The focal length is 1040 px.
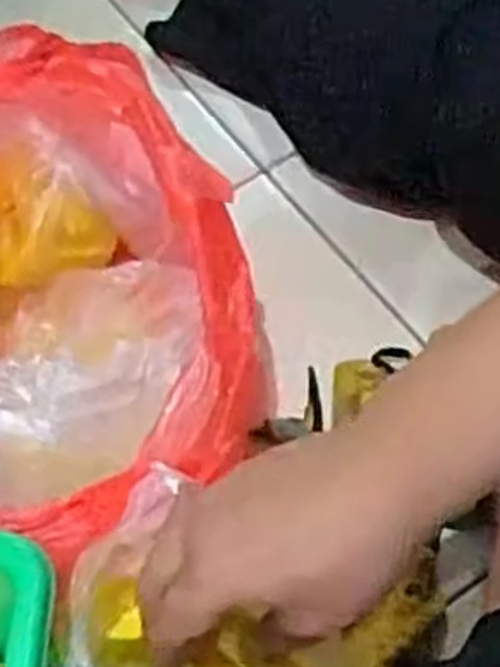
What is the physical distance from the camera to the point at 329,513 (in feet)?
1.27

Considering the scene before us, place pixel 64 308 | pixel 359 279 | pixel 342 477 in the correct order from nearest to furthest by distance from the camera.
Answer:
pixel 342 477 → pixel 64 308 → pixel 359 279

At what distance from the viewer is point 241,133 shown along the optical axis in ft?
2.32

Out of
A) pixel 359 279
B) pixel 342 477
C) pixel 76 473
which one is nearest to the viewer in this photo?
pixel 342 477

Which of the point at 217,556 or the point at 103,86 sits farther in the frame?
the point at 103,86

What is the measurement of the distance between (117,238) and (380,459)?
11.65 inches

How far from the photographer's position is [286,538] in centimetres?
39.2

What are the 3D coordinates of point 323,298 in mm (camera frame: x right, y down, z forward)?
(47, -23, 665)

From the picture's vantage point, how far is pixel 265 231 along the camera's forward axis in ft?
2.27

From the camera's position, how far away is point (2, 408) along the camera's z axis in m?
0.49

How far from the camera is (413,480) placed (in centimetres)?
37.9

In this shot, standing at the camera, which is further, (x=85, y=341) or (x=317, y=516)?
(x=85, y=341)

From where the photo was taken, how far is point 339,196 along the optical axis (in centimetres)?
67.2

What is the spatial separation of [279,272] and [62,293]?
162mm

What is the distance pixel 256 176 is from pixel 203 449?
9.81 inches

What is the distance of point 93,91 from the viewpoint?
1.785 feet

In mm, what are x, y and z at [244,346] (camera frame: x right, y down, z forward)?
(-2, 6, 530)

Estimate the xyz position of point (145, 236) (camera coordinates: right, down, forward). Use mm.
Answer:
(-63, -58, 628)

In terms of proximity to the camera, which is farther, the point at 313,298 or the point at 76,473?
the point at 313,298

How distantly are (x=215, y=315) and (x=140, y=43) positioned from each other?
325mm

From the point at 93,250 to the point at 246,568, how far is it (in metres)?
0.28

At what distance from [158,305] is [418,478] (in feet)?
0.71

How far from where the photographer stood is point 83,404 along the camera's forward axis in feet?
1.53
